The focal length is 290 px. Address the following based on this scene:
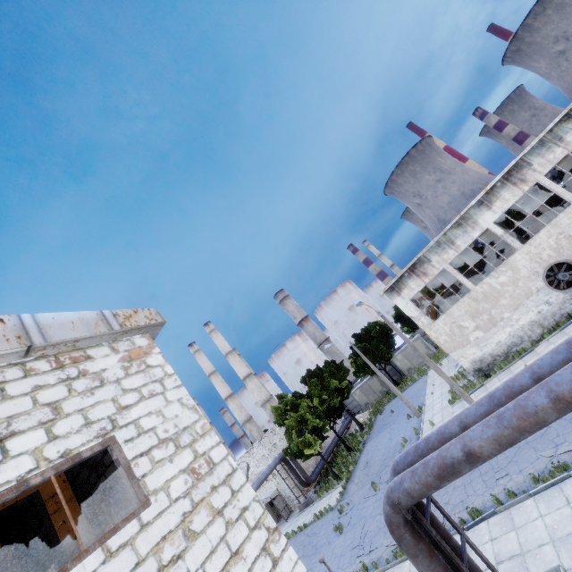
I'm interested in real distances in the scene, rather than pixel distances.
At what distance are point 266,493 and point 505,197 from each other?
36.6 metres

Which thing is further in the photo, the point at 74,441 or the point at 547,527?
the point at 547,527

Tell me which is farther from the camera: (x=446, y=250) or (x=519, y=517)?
(x=446, y=250)

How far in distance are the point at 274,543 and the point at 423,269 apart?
75.2ft

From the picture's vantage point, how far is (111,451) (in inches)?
154

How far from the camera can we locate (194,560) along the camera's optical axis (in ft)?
11.6

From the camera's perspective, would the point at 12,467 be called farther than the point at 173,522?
No

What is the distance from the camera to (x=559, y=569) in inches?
316

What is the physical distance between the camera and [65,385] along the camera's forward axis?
408 centimetres

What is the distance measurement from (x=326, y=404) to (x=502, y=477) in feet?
69.4

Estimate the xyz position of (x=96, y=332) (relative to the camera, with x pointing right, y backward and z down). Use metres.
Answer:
(-3.10, -4.66, 0.75)

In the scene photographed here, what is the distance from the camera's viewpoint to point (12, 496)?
3033 mm

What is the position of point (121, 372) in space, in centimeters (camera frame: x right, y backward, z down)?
(-273, -476, 143)

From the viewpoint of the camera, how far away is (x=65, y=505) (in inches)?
258

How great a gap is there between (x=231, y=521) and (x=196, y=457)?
101 cm

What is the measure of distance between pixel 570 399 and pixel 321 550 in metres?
22.0

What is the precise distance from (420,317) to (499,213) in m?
9.54

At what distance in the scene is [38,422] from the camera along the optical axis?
3.58 meters

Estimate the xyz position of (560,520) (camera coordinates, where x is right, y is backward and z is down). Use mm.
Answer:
(8814, -9172, 7524)

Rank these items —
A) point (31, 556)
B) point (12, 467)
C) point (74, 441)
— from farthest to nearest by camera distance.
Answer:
point (31, 556) > point (74, 441) > point (12, 467)

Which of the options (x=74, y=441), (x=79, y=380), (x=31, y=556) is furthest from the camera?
(x=31, y=556)

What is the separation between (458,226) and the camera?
2216cm

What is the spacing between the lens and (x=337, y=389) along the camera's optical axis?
33.9m
